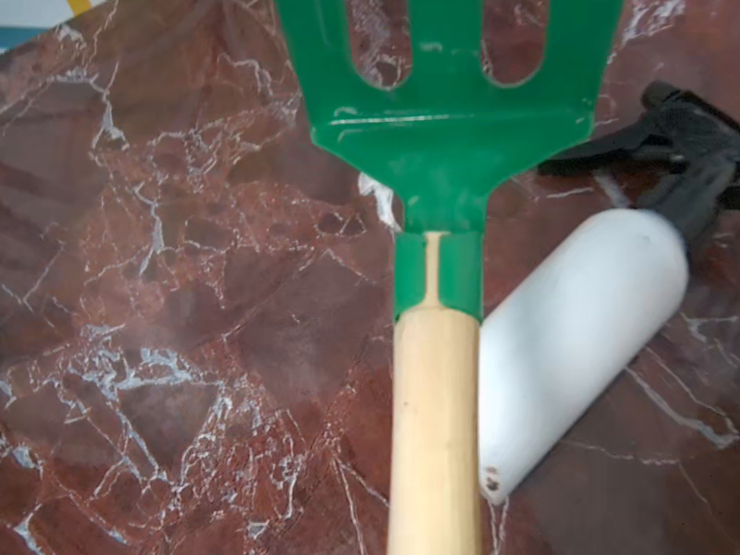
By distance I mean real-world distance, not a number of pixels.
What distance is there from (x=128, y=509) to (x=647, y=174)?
0.889ft

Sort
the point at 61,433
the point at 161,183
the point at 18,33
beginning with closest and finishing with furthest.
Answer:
the point at 61,433, the point at 161,183, the point at 18,33

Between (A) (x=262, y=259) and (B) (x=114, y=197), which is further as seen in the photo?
(B) (x=114, y=197)

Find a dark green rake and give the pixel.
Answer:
(443, 123)

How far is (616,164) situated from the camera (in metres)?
0.239

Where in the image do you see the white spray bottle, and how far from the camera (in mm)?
[574, 345], 166 mm

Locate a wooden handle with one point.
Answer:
[435,432]

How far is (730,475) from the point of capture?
17.3cm

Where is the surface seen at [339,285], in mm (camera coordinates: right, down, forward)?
(-13, 4, 245)

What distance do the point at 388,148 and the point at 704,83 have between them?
0.717ft

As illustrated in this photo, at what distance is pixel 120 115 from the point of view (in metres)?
0.326

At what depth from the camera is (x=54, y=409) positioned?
9.80 inches

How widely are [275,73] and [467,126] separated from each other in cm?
22.1

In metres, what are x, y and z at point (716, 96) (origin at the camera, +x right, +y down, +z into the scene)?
(0.175, -0.085, 0.246)

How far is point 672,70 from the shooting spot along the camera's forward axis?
0.259 meters

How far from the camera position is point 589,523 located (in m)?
0.177

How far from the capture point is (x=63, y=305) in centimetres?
27.4

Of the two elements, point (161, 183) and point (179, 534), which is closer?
point (179, 534)

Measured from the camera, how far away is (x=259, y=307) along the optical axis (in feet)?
0.818

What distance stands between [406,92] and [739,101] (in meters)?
0.216
